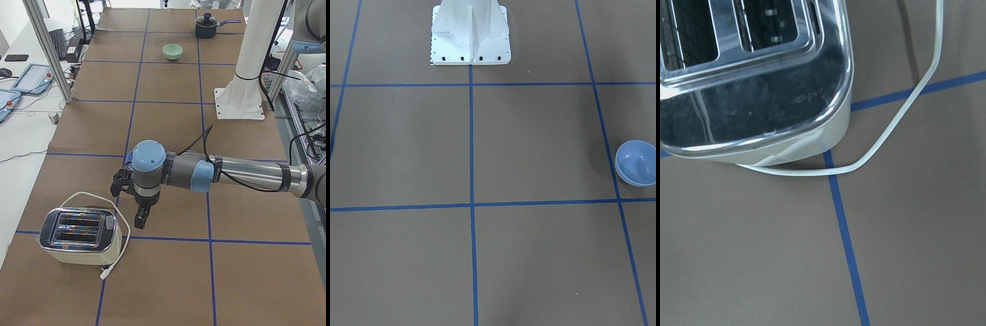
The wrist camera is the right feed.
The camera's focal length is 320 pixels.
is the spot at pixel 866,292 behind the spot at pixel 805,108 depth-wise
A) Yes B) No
A
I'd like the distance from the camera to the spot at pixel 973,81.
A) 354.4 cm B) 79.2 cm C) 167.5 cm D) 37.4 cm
D
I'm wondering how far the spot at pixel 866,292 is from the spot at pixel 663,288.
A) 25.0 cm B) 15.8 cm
A
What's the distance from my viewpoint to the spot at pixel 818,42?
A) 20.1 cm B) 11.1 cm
A
